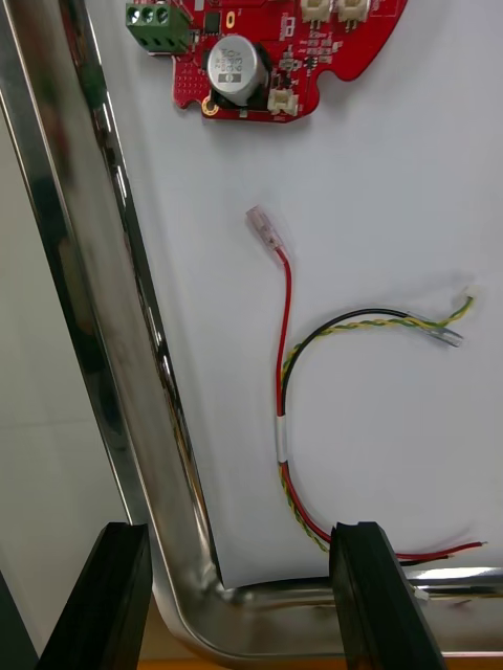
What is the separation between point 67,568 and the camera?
226 millimetres

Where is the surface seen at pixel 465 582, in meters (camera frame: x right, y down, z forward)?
(0.103, 0.114, 0.188)

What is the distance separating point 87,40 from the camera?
14.1 cm

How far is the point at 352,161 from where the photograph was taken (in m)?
0.144

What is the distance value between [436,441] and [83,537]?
0.600 ft

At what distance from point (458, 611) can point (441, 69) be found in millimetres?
216

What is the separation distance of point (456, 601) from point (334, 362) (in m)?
0.125

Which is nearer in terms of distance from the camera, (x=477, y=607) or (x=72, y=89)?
(x=72, y=89)

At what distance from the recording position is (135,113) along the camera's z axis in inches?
5.85

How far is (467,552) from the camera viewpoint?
0.616ft

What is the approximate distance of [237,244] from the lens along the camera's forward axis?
158 mm

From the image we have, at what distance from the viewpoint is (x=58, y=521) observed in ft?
0.708

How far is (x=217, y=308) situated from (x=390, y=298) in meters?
0.067

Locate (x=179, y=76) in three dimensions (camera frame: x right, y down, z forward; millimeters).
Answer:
(-21, -88, 140)

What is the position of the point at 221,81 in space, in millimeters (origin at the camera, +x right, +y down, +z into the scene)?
(-6, -75, 120)

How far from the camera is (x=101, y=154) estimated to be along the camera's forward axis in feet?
0.480

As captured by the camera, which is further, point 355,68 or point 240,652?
point 240,652

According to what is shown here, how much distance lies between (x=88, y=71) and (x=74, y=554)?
0.228 meters

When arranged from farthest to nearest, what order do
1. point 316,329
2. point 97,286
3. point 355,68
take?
point 316,329, point 97,286, point 355,68

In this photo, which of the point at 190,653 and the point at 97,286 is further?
the point at 190,653

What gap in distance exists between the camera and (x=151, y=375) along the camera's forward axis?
0.166 meters

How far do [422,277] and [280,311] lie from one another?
54mm

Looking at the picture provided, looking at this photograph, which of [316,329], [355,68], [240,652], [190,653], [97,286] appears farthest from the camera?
[190,653]
